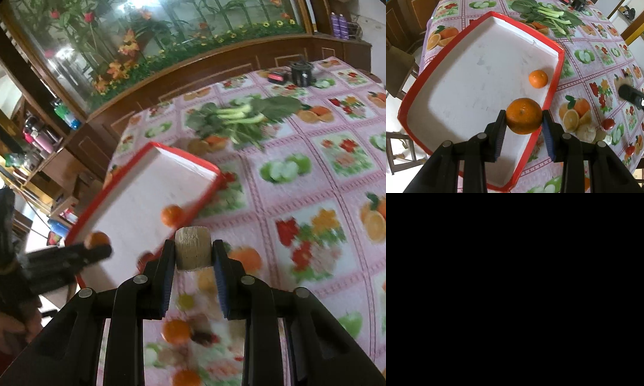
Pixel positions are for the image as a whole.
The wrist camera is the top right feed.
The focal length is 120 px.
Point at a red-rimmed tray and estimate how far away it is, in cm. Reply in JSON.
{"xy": [559, 67], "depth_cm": 22.7}
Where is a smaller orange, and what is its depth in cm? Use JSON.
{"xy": [538, 78], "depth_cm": 20.1}
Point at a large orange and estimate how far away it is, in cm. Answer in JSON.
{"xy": [524, 116], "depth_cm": 10.2}
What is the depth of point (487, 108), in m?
0.179
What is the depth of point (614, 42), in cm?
42.2
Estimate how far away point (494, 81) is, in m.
0.201
